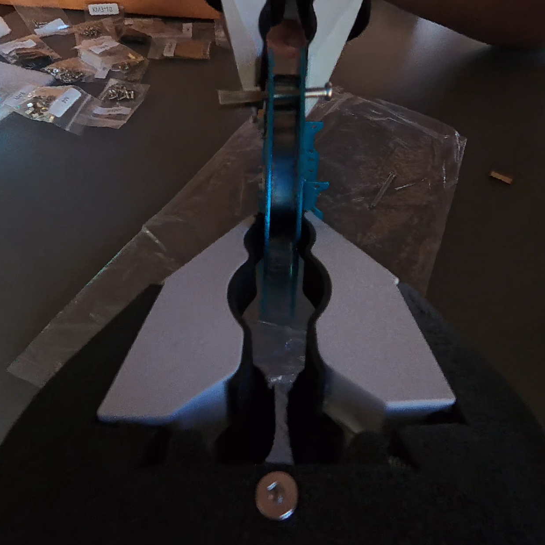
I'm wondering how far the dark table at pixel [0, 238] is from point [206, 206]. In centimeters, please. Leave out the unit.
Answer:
12.6
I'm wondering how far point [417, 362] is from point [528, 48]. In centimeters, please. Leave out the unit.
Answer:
46.1
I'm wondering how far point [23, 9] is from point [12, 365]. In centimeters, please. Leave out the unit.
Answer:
38.5
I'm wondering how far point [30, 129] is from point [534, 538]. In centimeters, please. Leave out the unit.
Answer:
35.4
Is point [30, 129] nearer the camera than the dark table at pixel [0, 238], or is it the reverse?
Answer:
dark table at pixel [0, 238]
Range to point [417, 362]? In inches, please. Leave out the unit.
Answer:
2.9
